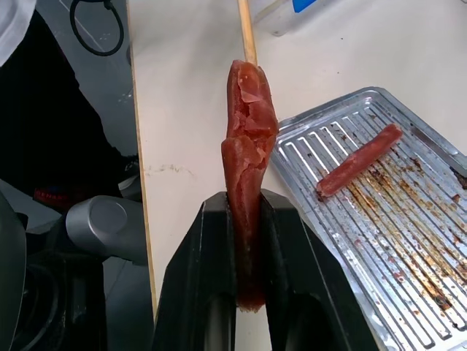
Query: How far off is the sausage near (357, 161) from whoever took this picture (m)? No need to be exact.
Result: 0.24m.
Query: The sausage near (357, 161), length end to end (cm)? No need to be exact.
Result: 9cm.
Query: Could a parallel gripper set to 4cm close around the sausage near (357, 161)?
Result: Yes.
